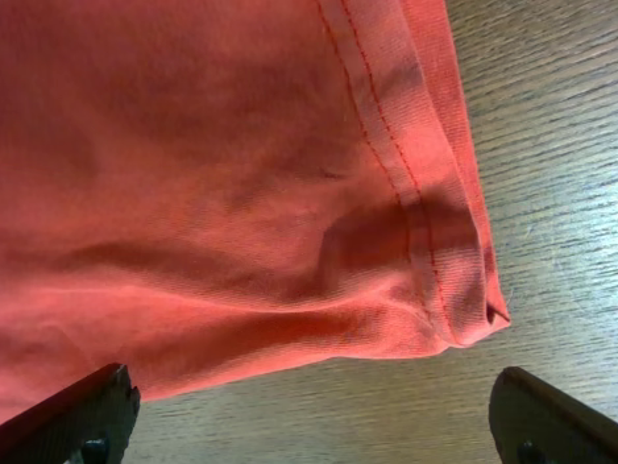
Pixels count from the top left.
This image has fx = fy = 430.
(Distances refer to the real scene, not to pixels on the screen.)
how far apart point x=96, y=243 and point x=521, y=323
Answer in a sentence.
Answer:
The actual distance between point x=96, y=243 and point x=521, y=323 is close to 14.9 cm.
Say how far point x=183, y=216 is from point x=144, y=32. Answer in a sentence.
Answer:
The real-world distance between point x=183, y=216 and point x=144, y=32 is approximately 5.6 cm.
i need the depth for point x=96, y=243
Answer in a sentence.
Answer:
Looking through the camera, point x=96, y=243 is about 15.3 cm away.
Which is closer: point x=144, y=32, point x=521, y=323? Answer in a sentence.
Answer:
Looking at point x=144, y=32 and point x=521, y=323, the camera sits closer to point x=144, y=32.
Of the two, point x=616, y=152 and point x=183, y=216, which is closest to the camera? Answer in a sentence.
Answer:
Out of point x=616, y=152 and point x=183, y=216, closest to the camera is point x=616, y=152.
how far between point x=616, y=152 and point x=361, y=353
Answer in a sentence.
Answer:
The 3D distance between point x=616, y=152 and point x=361, y=353 comes to 9.6 cm.
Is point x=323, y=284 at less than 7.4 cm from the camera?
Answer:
no
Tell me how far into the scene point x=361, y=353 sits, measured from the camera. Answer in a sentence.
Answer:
The image puts point x=361, y=353 at a depth of 14.7 cm.
